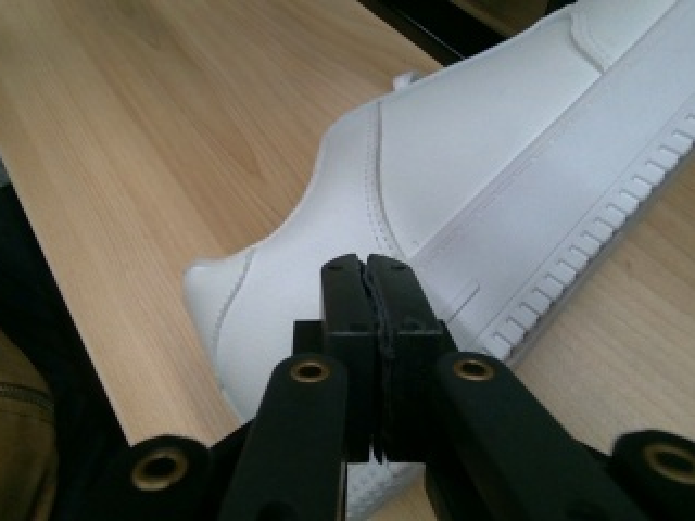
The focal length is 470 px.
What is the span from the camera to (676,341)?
195 millimetres

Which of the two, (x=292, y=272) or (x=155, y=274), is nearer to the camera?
(x=292, y=272)

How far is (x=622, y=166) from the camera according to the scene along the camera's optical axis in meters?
0.13

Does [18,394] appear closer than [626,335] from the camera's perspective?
No

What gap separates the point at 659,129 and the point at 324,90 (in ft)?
0.63

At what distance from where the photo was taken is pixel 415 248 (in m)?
0.13

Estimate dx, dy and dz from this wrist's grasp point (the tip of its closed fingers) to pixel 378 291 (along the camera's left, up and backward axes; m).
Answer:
(-0.003, 0.001, 0.022)

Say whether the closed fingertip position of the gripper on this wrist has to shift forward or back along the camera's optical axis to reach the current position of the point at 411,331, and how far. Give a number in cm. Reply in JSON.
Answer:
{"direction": "back", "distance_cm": 3.6}

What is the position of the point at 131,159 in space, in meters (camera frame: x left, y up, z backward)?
(0.129, 0.060, -0.275)

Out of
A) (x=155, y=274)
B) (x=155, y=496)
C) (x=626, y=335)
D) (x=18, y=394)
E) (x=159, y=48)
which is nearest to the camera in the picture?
(x=155, y=496)

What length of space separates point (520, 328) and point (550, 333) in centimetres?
9.3

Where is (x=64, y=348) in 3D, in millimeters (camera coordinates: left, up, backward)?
(197, -61, -316)

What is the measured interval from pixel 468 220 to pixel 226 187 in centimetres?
16.2

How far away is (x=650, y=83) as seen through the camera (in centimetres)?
13.2

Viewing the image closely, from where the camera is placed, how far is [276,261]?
5.58 inches

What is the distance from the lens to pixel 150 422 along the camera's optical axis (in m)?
0.20

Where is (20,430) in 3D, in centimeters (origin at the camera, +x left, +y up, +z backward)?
(18.5, -9.6, -25.6)

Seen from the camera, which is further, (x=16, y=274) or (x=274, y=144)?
(x=16, y=274)

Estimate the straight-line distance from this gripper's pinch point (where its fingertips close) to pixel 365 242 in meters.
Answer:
0.03

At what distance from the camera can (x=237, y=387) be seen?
0.14 meters

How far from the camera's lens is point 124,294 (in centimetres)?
23.5

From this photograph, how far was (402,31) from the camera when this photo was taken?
29.3 centimetres

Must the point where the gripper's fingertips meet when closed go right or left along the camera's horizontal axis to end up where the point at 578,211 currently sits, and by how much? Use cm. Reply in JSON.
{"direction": "right", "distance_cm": 5.8}

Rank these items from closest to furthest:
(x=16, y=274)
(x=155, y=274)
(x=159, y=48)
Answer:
(x=155, y=274), (x=159, y=48), (x=16, y=274)

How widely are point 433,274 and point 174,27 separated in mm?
299

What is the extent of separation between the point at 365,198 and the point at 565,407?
120mm

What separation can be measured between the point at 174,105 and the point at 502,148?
8.90 inches
